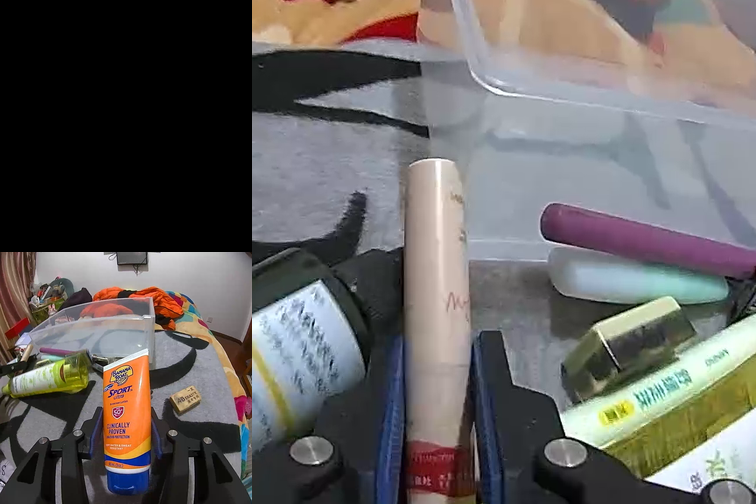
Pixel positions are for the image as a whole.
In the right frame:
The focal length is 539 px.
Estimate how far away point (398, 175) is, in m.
0.197
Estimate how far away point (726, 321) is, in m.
0.182
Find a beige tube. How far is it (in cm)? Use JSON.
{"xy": [435, 279], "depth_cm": 11.9}
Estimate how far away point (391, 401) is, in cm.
9.4
